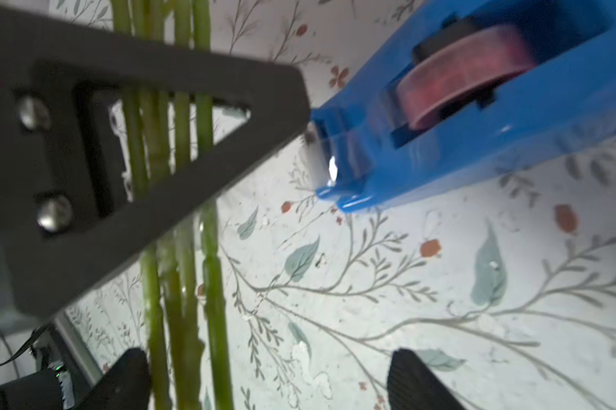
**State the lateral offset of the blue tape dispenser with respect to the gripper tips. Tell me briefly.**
Roughly 7.3 cm to the right for the blue tape dispenser.

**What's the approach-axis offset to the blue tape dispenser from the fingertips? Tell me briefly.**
Estimated 4.2 cm.

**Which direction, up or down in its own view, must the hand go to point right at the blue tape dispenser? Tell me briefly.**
The answer is up.

